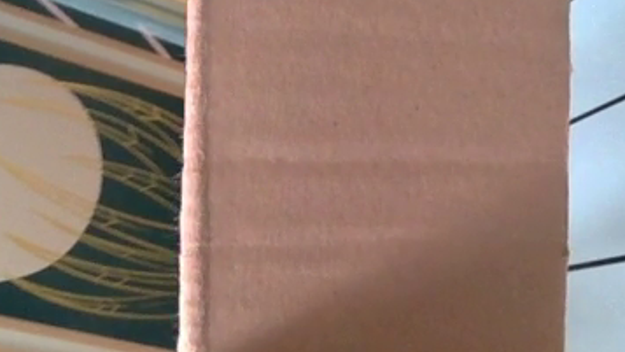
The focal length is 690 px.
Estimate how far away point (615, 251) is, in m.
0.383
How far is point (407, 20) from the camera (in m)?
0.073
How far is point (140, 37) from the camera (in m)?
0.868
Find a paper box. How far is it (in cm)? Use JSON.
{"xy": [375, 147], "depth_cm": 7.2}
